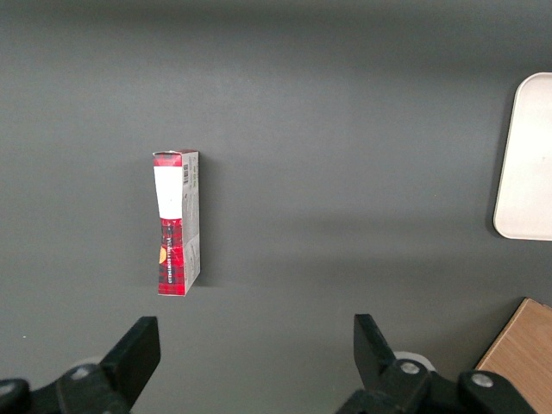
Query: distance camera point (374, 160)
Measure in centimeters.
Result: 52.6 cm
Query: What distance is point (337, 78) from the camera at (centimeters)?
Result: 50.2 cm
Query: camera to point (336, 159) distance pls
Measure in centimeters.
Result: 52.7 cm
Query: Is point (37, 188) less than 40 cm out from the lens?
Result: no
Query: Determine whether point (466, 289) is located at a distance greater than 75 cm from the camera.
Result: no
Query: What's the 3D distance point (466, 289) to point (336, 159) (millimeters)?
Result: 316 mm
